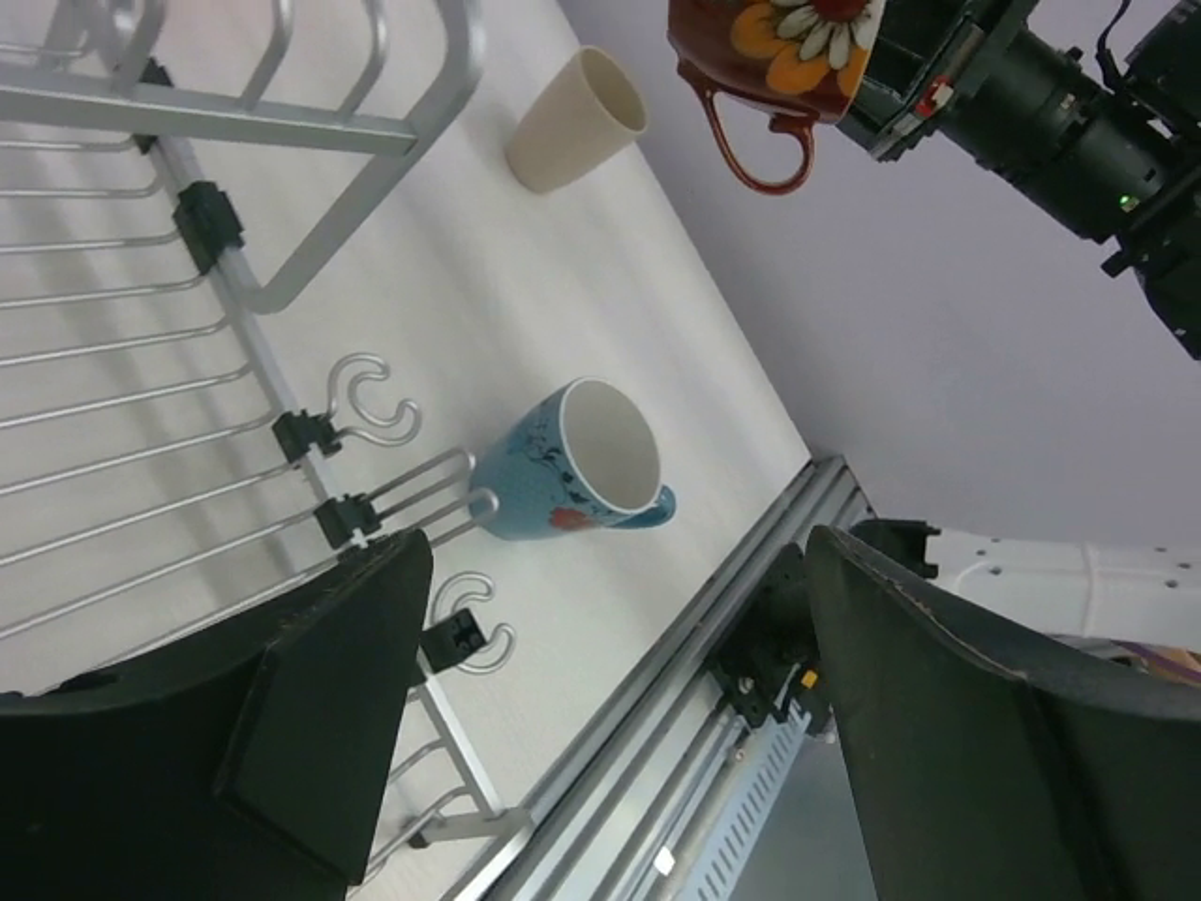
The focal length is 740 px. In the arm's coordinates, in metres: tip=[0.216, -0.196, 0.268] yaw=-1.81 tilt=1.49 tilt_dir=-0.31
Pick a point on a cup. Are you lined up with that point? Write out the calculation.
Cup: at (573, 468)
Spot straight below the gripper: (202, 742)
Gap right in the image: about 0.112 m
Gap up in the image: about 0.140 m
Image right, in the arm's axes = (cos(yaw), sin(yaw)) = (cos(-1.81), sin(-1.81)) = (-0.237, -0.972)
Image up, in the arm's axes = (-sin(yaw), cos(yaw)) = (0.972, -0.237)
Move = gap right * image right + gap up * image up = 0.112 * (-0.237, -0.972) + 0.140 * (0.972, -0.237) = (0.110, -0.142) m
New position = tip + move = (0.216, -0.196) + (0.110, -0.142) = (0.326, -0.338) m
Distance to move = sqrt(0.110^2 + (-0.142)^2) = 0.180 m
Lined up (within 0.02 m)? 0.180 >= 0.02, so no
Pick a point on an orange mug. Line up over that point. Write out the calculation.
Orange mug: at (790, 57)
Spot straight below the gripper: (202, 742)
Gap right in the image: about 0.068 m
Gap up in the image: about 0.234 m
Image right, in the arm's axes = (cos(yaw), sin(yaw)) = (cos(-1.81), sin(-1.81)) = (-0.237, -0.972)
Image up, in the arm's axes = (-sin(yaw), cos(yaw)) = (0.972, -0.237)
Move = gap right * image right + gap up * image up = 0.068 * (-0.237, -0.972) + 0.234 * (0.972, -0.237) = (0.211, -0.122) m
New position = tip + move = (0.216, -0.196) + (0.211, -0.122) = (0.427, -0.318) m
Distance to move = sqrt(0.211^2 + (-0.122)^2) = 0.244 m
Already lined up (within 0.02 m)? 0.244 >= 0.02, so no
